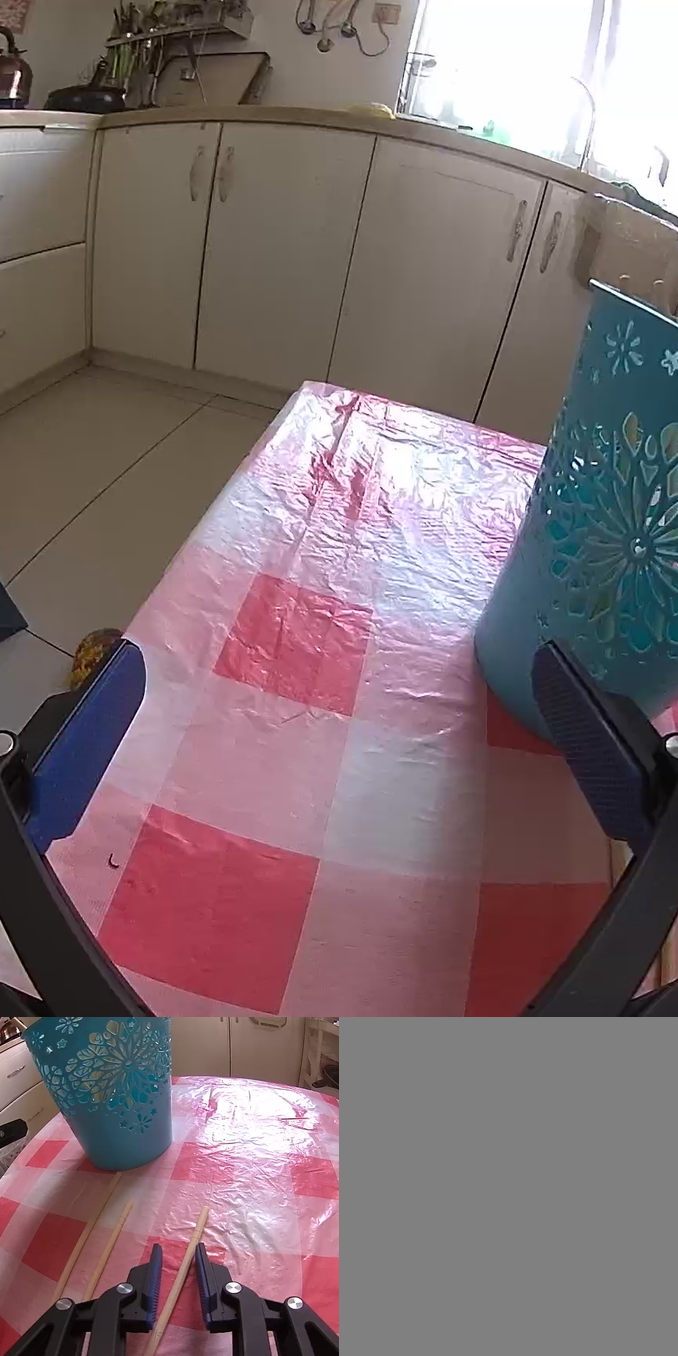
Tell me how far into the scene pixel (82, 1212) sits, measured from the camera. Roughly is fine.
Answer: Roughly 167 mm.
Tell me how far into the scene the basket located at (114, 1090) sits, measured from the camera. Roughly is fine.
Answer: Roughly 134 mm.
Tell me how far into the scene pixel (140, 1176) sits, measured from the camera. Roughly is fine.
Answer: Roughly 189 mm.
Tell me how far into the scene pixel (321, 1226) sits, measured from the camera. Roughly is fine.
Answer: Roughly 122 mm.
